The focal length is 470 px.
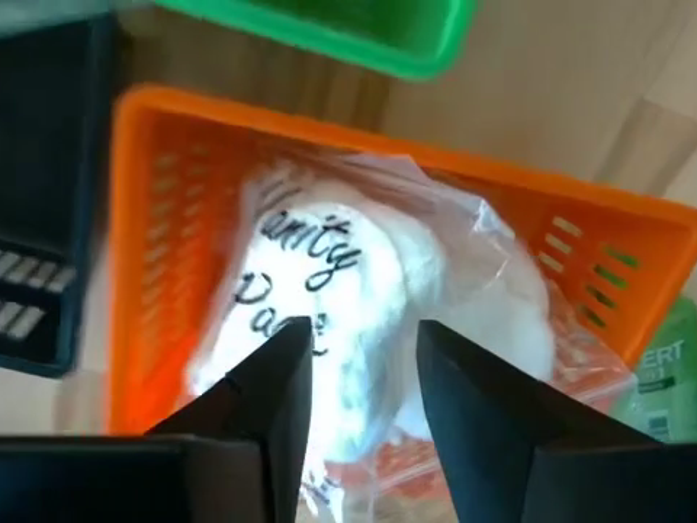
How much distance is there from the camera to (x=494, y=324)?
125mm

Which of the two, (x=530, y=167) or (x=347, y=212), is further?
(x=530, y=167)

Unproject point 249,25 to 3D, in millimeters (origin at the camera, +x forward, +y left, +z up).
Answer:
(97, 21, 50)

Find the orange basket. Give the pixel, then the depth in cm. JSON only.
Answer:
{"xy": [144, 262], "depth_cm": 12.2}

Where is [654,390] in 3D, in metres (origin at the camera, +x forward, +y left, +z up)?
(0.190, -0.120, -0.051)

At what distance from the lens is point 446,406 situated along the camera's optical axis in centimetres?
8.6

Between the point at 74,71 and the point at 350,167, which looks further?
the point at 74,71

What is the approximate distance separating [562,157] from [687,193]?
0.053m

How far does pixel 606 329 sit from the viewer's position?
142 millimetres

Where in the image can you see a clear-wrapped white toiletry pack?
(347, 314)

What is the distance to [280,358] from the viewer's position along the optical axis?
8.3 cm

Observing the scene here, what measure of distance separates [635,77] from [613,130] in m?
0.018

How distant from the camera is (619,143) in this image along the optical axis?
0.175 metres

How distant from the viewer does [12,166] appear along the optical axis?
15.9 cm

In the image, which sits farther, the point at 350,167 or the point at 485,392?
the point at 350,167

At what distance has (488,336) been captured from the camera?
0.124 meters

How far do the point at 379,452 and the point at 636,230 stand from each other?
94mm

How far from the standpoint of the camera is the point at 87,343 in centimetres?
19.2

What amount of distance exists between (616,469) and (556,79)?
0.151m
